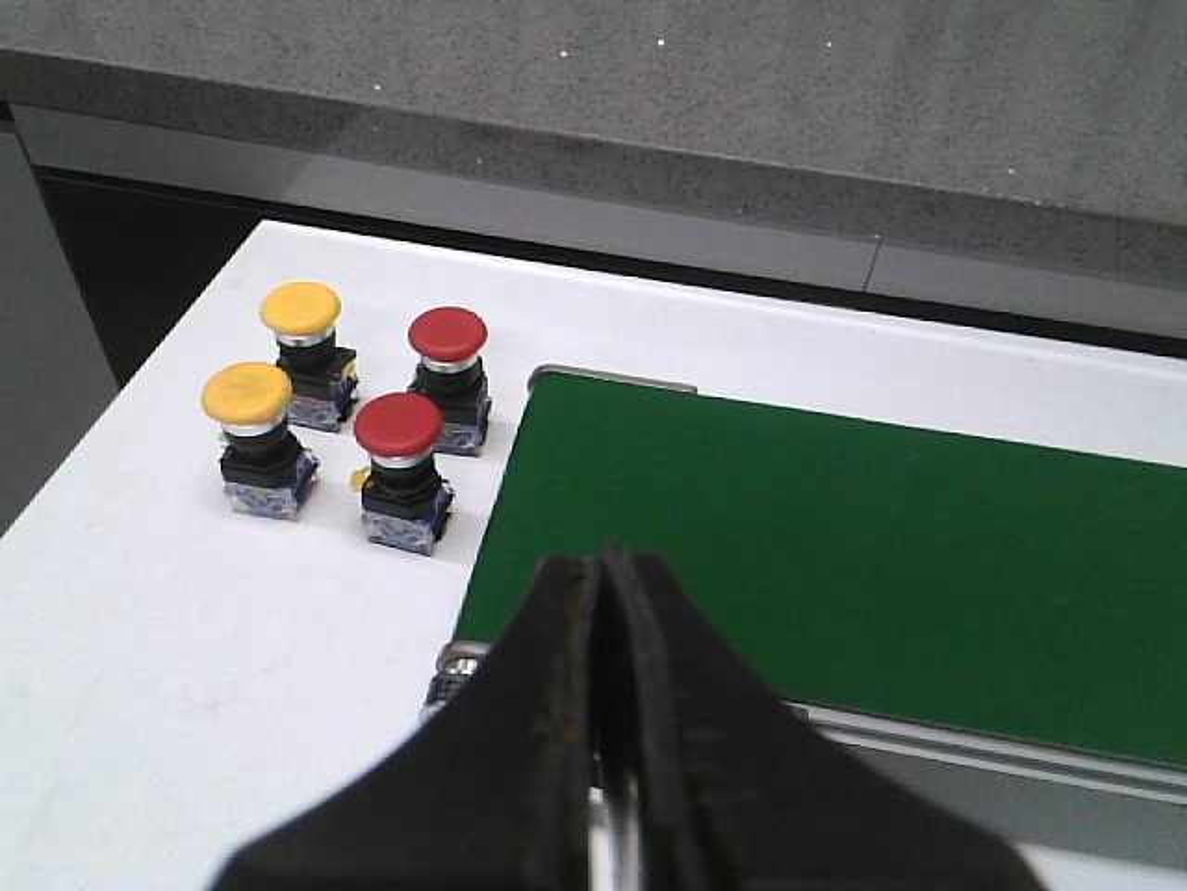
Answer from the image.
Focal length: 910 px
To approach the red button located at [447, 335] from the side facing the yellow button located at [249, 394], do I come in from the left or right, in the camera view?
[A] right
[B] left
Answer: [B] left
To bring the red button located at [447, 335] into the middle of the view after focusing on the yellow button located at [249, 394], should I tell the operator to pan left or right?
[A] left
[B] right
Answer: [B] right
